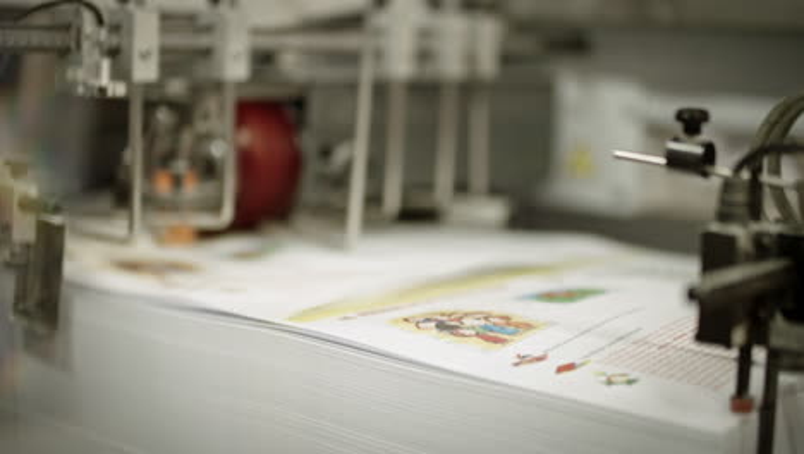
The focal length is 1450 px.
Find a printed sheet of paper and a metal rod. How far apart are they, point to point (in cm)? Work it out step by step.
Printed sheet of paper: pixel (464, 312), depth ≈ 101.1 cm
Metal rod: pixel (359, 145), depth ≈ 130.3 cm
Offset in the image plane ≈ 15.6 cm
Depth offset = 130.3 - 101.1 = 29.2 cm
Straight-line distance = √(offset in the image plane² + depth offset²) = √(15.6² + 29.2²) = 33.1 cm
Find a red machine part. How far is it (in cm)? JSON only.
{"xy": [265, 164], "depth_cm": 140.1}
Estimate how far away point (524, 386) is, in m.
0.87
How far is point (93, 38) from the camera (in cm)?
100.4
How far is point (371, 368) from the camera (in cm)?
91.3
